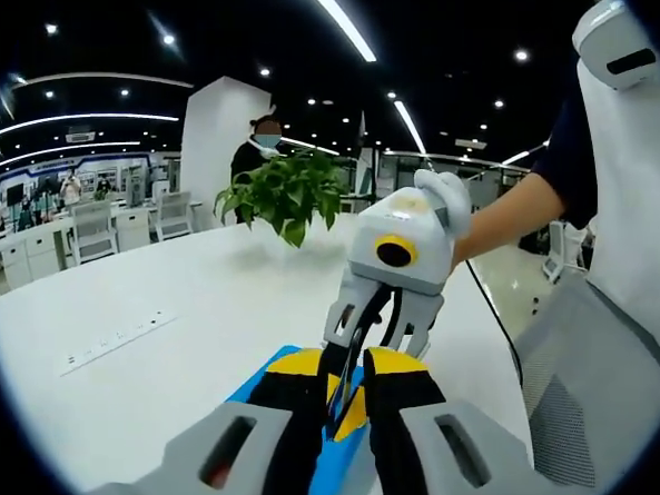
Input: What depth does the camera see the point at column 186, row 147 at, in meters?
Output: About 2.940 meters from the camera.
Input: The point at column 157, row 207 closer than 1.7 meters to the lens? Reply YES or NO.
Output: NO.
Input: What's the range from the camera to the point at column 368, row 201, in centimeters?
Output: It's about 212.9 centimeters away.
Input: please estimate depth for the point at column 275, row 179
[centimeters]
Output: 63.3 centimeters.
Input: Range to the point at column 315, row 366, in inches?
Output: Its depth is about 3.6 inches.
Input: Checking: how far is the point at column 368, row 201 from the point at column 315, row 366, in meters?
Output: approx 2.123 meters
